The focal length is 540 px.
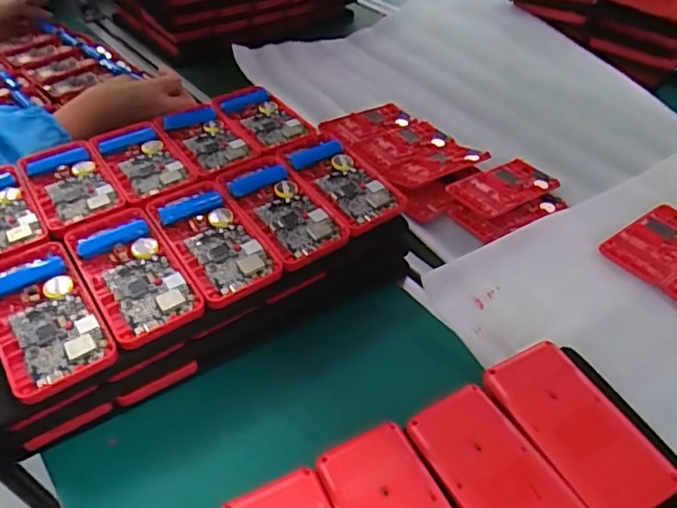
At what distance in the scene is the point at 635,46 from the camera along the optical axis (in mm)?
759

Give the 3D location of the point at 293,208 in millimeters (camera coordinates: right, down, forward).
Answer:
(-38, -38, 452)

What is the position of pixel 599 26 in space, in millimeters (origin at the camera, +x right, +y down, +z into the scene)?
(376, -328, 782)

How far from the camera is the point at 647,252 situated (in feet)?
1.63

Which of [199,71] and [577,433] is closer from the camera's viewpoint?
[577,433]

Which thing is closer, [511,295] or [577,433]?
[577,433]

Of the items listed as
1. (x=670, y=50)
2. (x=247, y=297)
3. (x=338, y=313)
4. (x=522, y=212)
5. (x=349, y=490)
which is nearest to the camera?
(x=349, y=490)

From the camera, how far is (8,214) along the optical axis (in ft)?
1.43

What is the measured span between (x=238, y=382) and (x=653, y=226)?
418 mm

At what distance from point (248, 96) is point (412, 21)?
43.5 cm

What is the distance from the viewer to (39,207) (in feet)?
1.42

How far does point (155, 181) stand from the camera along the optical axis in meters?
0.47

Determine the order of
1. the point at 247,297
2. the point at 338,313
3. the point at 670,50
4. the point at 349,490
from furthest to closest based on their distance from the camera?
1. the point at 670,50
2. the point at 338,313
3. the point at 247,297
4. the point at 349,490

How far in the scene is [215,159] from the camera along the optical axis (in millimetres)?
492

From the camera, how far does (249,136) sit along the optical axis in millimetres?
518

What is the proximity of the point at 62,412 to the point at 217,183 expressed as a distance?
8.29 inches

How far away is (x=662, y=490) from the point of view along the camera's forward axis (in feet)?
1.06

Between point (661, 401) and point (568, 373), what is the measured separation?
6.8cm

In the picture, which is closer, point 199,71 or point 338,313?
point 338,313

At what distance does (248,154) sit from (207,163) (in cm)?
3.7

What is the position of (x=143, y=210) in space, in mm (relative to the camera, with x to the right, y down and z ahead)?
(-155, -35, 430)

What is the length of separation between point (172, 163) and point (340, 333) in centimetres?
21.2

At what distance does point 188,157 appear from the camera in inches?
19.22
